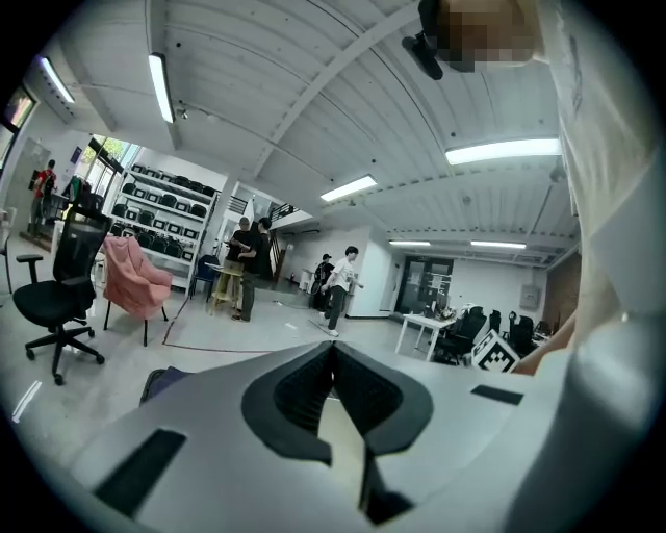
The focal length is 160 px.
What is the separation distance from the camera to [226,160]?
8.699 feet

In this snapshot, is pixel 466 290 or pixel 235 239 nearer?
pixel 235 239

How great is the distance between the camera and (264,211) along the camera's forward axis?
6.80 m

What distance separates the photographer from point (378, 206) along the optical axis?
3434mm

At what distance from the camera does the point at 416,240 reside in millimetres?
3890

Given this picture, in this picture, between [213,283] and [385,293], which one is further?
[385,293]

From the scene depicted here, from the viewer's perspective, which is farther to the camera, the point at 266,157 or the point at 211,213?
the point at 211,213

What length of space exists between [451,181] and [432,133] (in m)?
0.85

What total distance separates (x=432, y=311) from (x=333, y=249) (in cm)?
345.2

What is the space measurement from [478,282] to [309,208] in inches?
223.58

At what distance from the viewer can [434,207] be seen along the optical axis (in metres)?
2.76

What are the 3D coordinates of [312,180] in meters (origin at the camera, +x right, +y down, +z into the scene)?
(-0.404, -1.792, 3.029)

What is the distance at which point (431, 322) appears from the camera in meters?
2.20

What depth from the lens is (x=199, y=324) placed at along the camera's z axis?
1631 millimetres

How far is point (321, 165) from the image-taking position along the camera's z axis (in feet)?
8.13

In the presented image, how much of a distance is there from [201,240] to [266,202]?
4934mm

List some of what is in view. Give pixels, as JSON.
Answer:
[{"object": "pink armchair", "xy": [132, 284]}]

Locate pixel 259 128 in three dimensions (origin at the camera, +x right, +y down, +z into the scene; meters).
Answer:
(-1.084, -2.067, 1.778)
